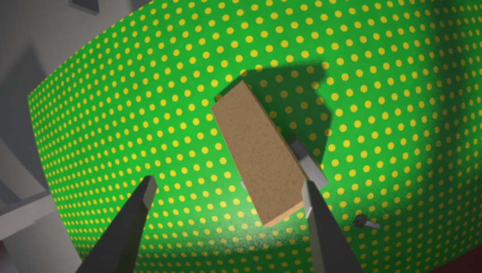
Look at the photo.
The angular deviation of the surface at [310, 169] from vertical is 90 degrees.
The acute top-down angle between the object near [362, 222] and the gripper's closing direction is 17 degrees.
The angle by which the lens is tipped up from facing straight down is 14 degrees.
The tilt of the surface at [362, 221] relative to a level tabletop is 1 degree.
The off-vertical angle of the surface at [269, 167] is 51 degrees.
